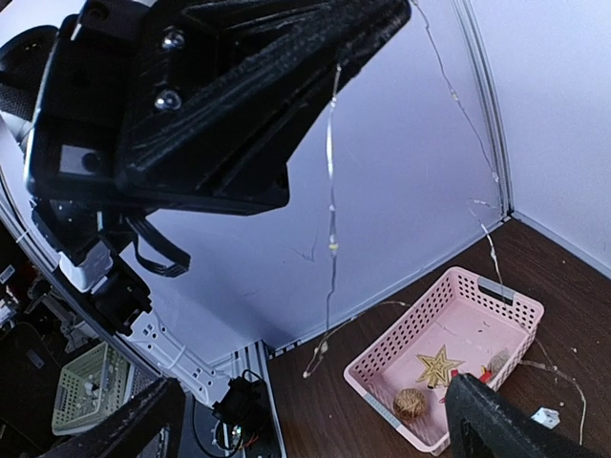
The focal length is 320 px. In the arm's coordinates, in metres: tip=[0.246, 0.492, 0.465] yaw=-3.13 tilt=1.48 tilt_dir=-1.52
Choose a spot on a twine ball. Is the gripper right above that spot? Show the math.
Twine ball: pixel (410, 405)
Where the gripper would land: below the picture
Offset right in the picture: about -0.004 m
Offset up in the picture: about 0.186 m
Picture right, in the arm's axes = (cos(yaw), sin(yaw)) = (cos(-3.13), sin(-3.13)) = (-1.000, -0.012)
Picture up, in the arm's axes = (-sin(yaw), cos(yaw)) = (0.012, -1.000)
Move = offset right * picture right + offset up * picture up = -0.004 * (-1.000, -0.012) + 0.186 * (0.012, -1.000) = (0.006, -0.186) m
Goal = tip + move = (0.246, 0.492) + (0.006, -0.186) = (0.252, 0.306) m
Distance to move = sqrt(0.006^2 + (-0.186)^2) = 0.186 m
Lined up (within 0.02 m)? 0.186 >= 0.02, so no
